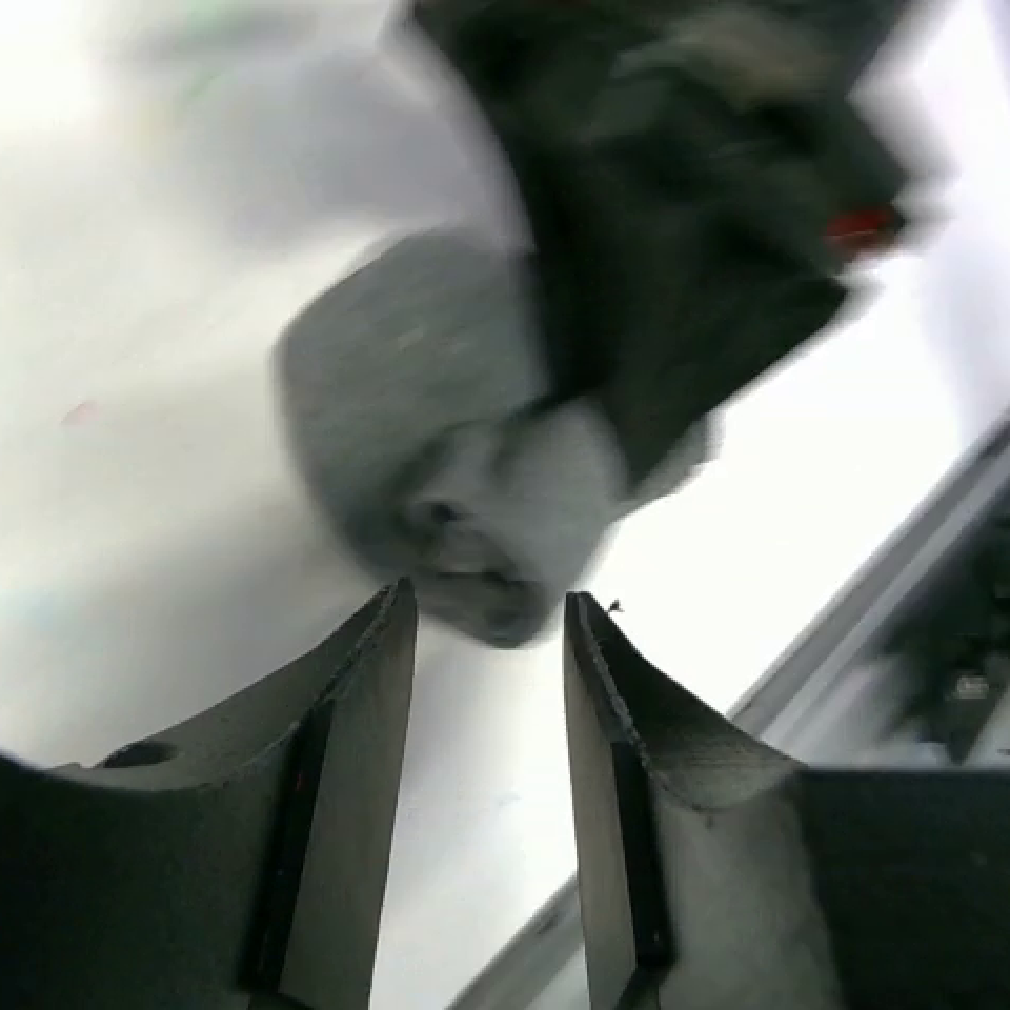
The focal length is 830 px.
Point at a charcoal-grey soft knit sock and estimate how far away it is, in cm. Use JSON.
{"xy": [474, 493], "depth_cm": 18.0}
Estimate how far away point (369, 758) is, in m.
0.106
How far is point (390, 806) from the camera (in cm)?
12.5
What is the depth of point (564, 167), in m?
0.130
